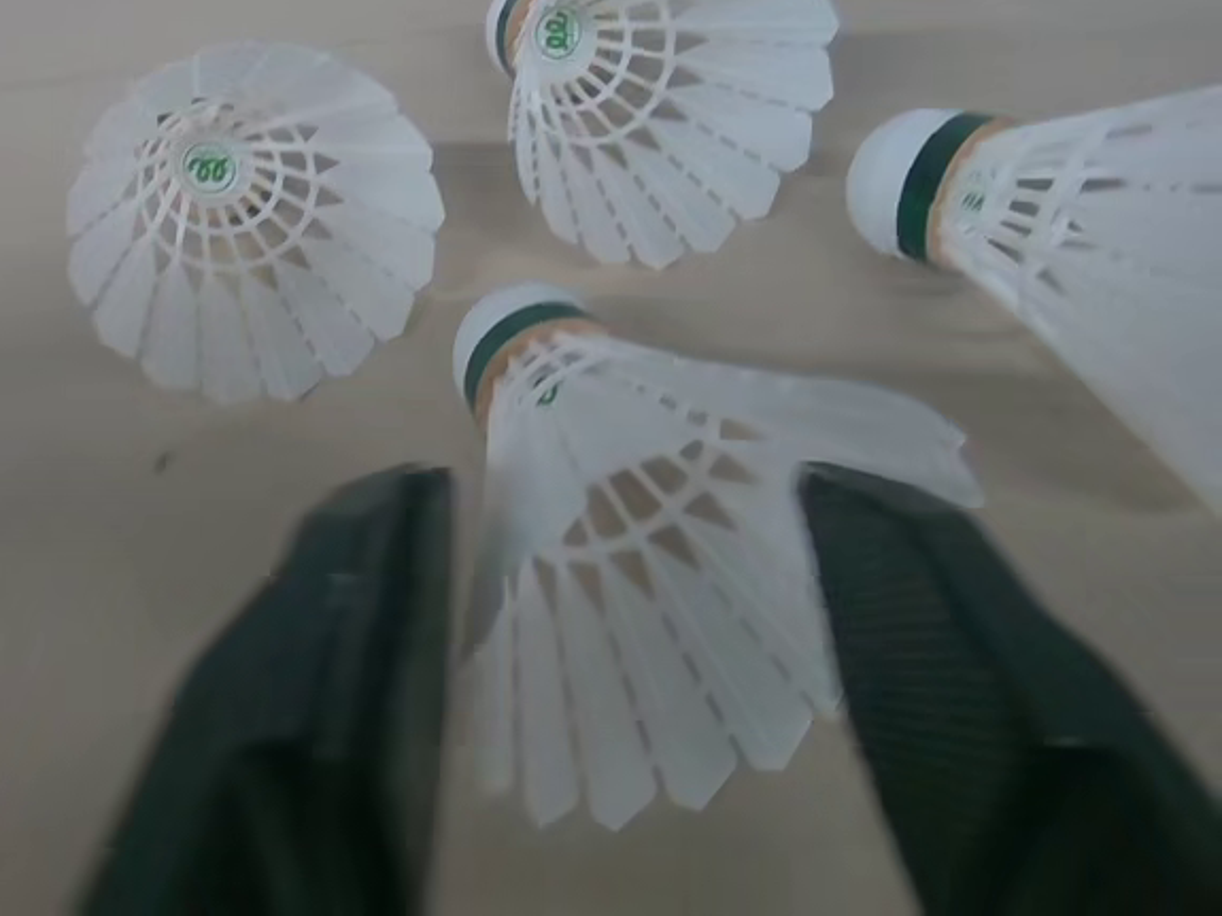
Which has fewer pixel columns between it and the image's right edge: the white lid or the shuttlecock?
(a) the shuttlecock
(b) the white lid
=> b
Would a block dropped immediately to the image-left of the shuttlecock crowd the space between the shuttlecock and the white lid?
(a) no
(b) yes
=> a
